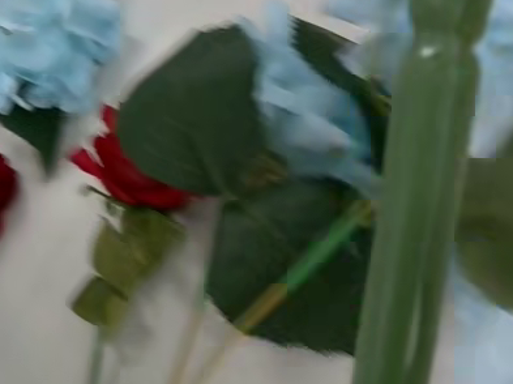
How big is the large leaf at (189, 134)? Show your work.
True size: about 7.5 cm
Edges: (182, 48), (195, 192)
Size in pixels = sqrt((195 - 182)^2 + (192 - 48)^2) = 145 px
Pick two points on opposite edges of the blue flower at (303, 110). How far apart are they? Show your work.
True size: about 10.3 cm
Edges: (240, 22), (361, 191)
Size in pixels = sqrt((361 - 240)^2 + (191 - 22)^2) = 208 px
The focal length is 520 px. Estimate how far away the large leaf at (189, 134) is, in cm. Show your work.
Distance from the camera = focal length * true size / size in pixels = 520 * 7.5 / 145 = 26.9 cm
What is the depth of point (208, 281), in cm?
24.6
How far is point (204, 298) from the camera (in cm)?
30.9
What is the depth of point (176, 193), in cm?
30.0
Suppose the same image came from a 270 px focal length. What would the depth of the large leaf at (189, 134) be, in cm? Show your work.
Distance from the camera = focal length * true size / size in pixels = 270 * 7.5 / 145 = 14.0 cm
